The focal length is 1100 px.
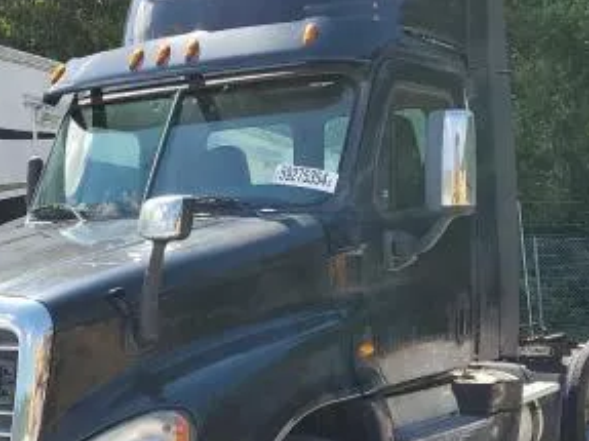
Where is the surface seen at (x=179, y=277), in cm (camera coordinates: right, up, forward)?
(-43, -21, 408)

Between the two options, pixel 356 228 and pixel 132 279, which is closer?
pixel 132 279

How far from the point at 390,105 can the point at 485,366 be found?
1.81 m

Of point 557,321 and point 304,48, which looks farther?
point 557,321

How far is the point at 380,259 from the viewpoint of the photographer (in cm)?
502

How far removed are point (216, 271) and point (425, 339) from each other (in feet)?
5.06

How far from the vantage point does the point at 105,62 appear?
5.54 meters

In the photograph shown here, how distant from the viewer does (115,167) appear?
532 centimetres

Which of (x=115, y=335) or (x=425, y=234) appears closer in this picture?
(x=115, y=335)

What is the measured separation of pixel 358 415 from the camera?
4.76 m

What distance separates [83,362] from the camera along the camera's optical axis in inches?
147

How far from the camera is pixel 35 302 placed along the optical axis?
3729 mm

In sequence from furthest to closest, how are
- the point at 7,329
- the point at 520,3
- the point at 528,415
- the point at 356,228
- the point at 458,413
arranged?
the point at 520,3 > the point at 528,415 > the point at 458,413 > the point at 356,228 > the point at 7,329

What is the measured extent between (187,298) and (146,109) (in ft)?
5.12

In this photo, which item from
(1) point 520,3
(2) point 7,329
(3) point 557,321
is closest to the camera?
(2) point 7,329

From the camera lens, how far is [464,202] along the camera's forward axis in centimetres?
509

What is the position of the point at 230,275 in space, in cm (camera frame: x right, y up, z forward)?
(-25, -22, 425)

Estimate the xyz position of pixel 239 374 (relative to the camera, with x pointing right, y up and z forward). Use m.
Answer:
(-0.20, -0.57, 4.02)

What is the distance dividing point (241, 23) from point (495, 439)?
8.68ft

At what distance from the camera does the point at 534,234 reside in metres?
17.1

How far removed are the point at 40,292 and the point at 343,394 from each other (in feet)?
4.63

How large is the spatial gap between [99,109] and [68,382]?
2193 mm

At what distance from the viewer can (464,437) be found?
5605 mm
